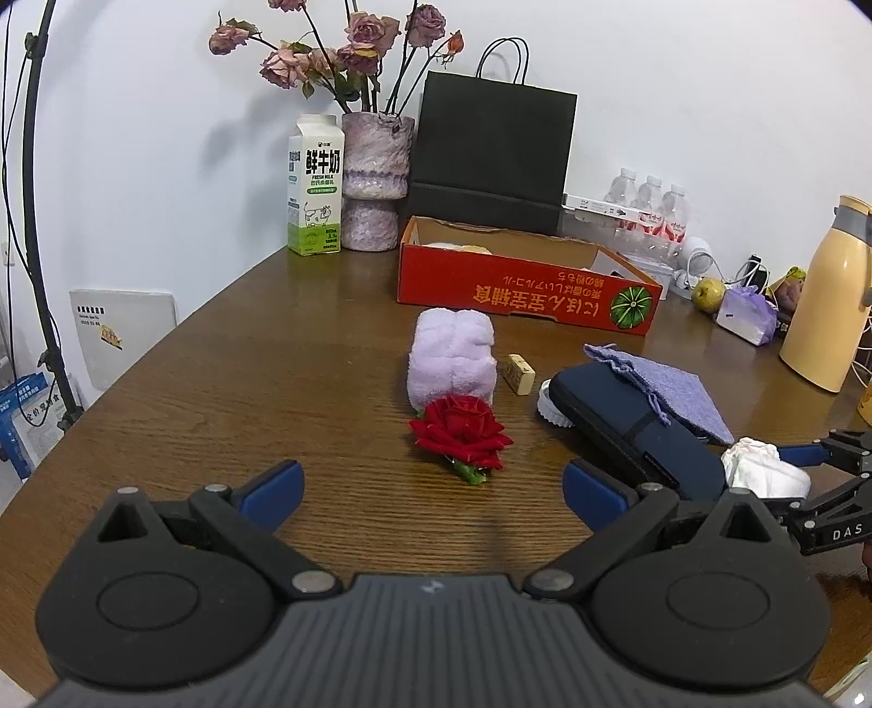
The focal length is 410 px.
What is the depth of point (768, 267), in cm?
74.7
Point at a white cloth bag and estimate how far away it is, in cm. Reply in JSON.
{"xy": [763, 468], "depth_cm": 21.1}
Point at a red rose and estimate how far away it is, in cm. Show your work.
Pixel: (461, 429)
Edges: (423, 413), (508, 446)
Apparent span = sqrt((508 - 423)**2 + (446 - 413)**2) = 91 px
Actual span ~ 5.4 cm
Distance = focal length * actual span / apparent span = 410 * 5.4 / 91 = 24.3 cm
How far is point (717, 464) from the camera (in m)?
0.22
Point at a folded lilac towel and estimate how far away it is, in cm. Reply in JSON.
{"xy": [452, 361], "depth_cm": 25.1}
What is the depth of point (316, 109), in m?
0.65
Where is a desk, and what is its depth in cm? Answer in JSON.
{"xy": [245, 381], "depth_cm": 29.6}
